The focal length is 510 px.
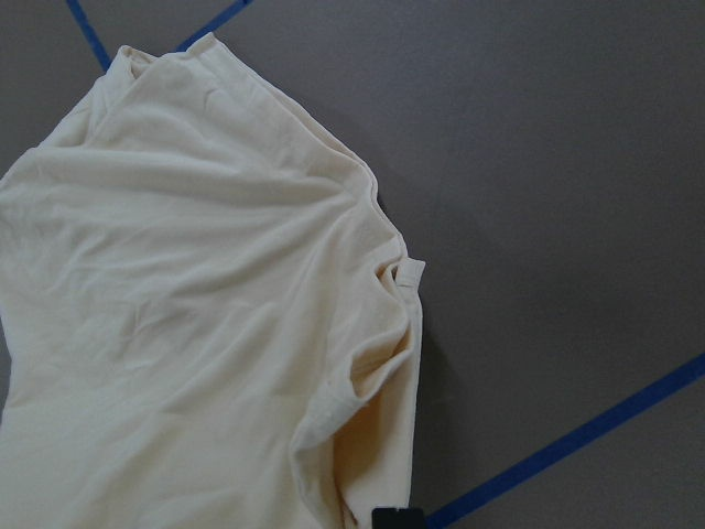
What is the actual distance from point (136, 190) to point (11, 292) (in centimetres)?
13.1

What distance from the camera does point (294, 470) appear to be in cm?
29.2

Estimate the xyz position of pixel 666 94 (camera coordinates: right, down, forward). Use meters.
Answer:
(0.194, -0.104, 0.314)

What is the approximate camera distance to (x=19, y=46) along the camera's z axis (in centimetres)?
45.8

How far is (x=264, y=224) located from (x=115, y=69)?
0.18 metres

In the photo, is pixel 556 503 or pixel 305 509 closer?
pixel 556 503

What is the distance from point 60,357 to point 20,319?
0.05 metres

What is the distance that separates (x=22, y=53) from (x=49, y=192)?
15.8 centimetres

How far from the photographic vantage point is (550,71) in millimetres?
335

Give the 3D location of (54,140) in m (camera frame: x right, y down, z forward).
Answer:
(-0.240, -0.098, 0.407)

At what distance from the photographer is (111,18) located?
0.44 metres

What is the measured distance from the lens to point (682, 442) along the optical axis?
0.28 m

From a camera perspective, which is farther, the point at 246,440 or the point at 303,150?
the point at 303,150

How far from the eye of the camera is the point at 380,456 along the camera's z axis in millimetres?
285

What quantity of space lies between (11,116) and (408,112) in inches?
13.82

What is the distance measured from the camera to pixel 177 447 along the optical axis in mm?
345

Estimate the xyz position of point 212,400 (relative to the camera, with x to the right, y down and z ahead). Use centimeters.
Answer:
(-9.6, 9.4, 34.6)

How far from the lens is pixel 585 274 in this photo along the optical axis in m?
0.31

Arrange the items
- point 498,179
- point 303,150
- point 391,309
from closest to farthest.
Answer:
point 391,309
point 498,179
point 303,150

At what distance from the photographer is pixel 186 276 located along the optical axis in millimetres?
356

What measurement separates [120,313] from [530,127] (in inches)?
12.13

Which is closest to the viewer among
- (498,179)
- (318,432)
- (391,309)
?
(318,432)

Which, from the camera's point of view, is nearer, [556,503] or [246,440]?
[556,503]
